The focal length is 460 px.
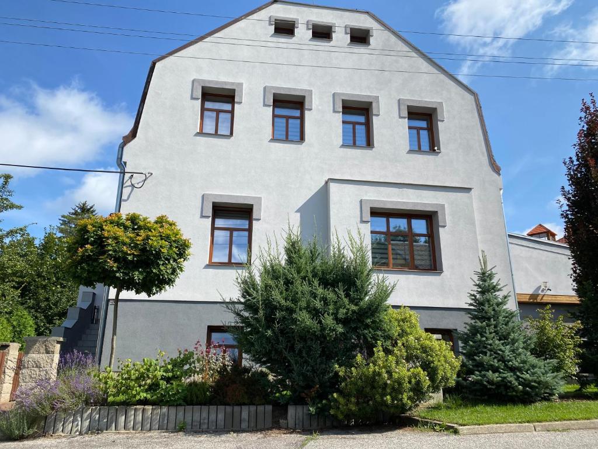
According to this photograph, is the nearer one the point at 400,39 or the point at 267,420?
the point at 267,420

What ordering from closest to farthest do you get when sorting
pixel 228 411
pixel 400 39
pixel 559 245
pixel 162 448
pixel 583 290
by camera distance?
pixel 162 448, pixel 228 411, pixel 583 290, pixel 400 39, pixel 559 245

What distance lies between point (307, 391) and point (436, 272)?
6.34 meters

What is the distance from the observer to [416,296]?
12289 millimetres

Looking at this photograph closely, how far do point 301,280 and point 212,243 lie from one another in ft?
15.6

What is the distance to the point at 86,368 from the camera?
8.03m

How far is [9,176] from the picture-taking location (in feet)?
72.7

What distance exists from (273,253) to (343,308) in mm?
4467

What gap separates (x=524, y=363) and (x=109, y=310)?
30.4ft

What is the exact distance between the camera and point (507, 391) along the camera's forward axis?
839 cm

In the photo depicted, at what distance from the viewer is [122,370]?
7.71 meters

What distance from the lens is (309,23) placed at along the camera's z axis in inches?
571

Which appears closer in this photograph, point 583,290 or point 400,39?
point 583,290

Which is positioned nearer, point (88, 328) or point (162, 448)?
point (162, 448)

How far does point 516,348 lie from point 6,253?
2075cm

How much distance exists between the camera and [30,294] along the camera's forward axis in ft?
80.6

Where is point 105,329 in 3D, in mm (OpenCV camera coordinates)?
(-4661, 2531, 11039)

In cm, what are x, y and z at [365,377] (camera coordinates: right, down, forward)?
(104, 241, 718)

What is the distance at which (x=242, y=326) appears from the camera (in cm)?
812

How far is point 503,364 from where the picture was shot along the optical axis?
28.1 feet

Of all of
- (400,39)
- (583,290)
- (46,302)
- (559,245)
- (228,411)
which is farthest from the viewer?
(46,302)

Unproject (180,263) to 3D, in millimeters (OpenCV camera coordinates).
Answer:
(-2359, 786, 9117)

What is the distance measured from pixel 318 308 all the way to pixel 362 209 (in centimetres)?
540
